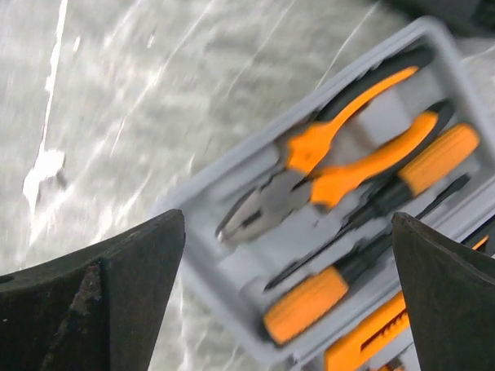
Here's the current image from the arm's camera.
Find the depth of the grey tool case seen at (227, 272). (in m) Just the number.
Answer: 0.221
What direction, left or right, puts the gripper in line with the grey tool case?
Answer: left
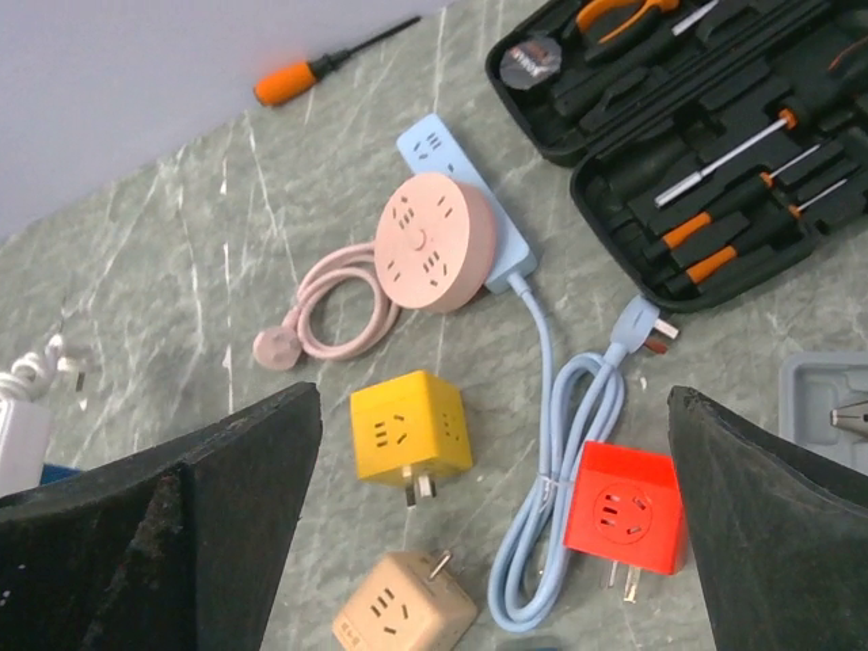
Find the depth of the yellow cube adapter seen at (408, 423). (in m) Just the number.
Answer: 0.373
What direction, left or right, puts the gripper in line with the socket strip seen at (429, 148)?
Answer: left
